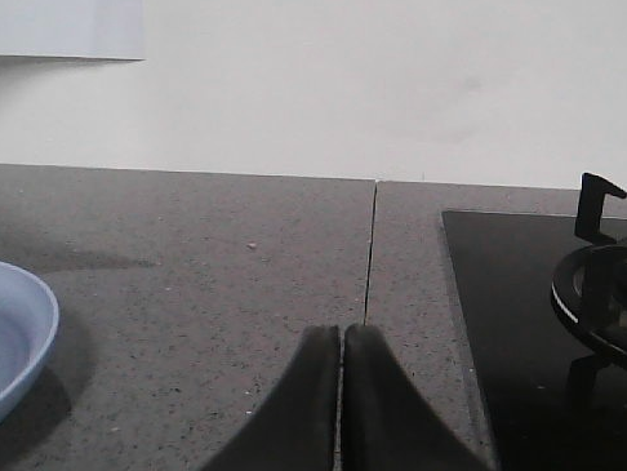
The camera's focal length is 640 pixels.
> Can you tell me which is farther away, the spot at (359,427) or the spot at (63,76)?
The spot at (63,76).
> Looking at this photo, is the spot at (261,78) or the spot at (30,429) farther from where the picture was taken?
The spot at (261,78).
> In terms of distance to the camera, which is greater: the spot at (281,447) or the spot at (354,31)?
The spot at (354,31).
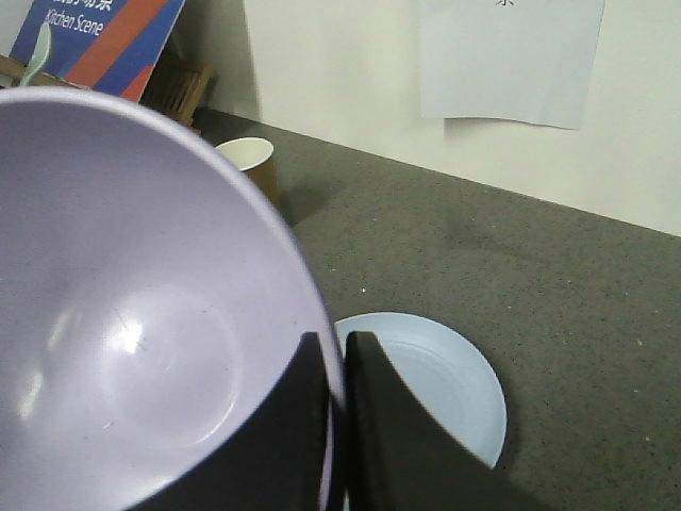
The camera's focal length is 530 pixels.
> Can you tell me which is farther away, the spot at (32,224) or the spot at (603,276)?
The spot at (603,276).
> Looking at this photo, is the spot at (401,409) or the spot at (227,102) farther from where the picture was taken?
The spot at (227,102).
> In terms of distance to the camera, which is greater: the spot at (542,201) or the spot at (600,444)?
The spot at (542,201).
